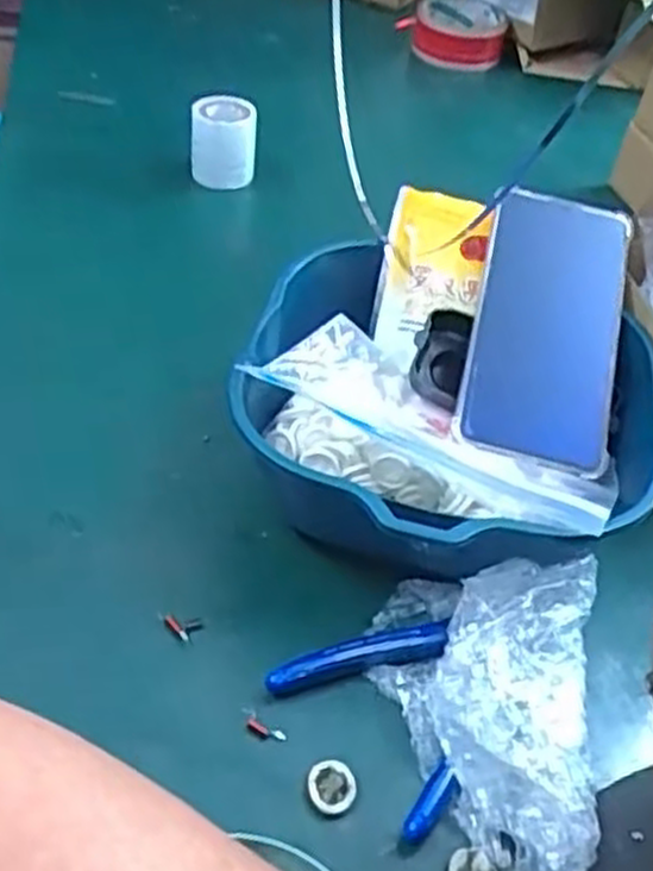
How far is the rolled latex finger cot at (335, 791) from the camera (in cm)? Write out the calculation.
Edge pixels: (332, 759), (332, 817)
Physical span ≈ 2.3 cm
Span in the image = 817 − 759 = 58 px
Focal length ≈ 930 px
Depth = focal length × physical span / span in the image = 930 × 2.3 / 58 = 36.9 cm
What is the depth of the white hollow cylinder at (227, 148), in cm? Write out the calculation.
Edge pixels: (223, 94), (223, 191)
Physical span ≈ 7.4 cm
Span in the image = 191 − 94 = 97 px
Depth = focal length × physical span / span in the image = 930 × 7.4 / 97 = 70.9 cm
